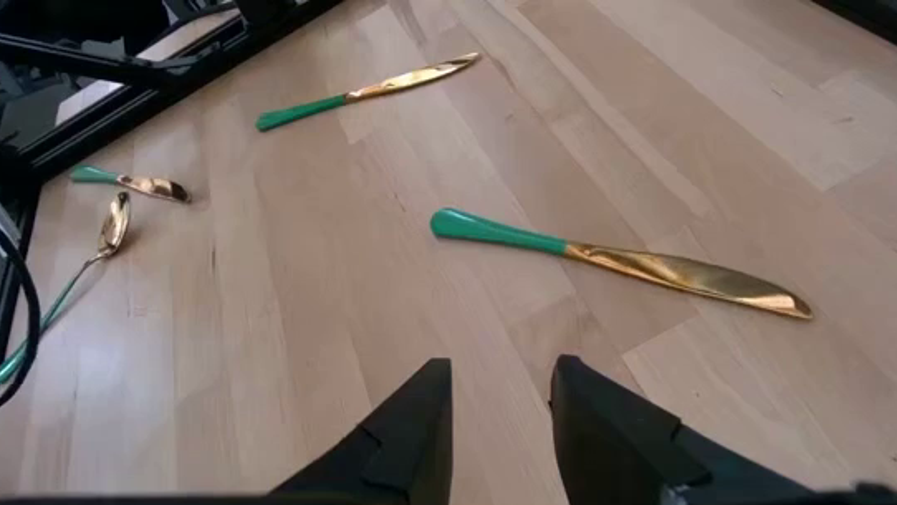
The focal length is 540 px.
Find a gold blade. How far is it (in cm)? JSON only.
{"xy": [692, 275], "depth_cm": 29.0}
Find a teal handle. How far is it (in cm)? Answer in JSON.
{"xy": [454, 224], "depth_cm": 36.7}
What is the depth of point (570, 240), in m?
0.332
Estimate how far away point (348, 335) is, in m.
0.357
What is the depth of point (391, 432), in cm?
7.3
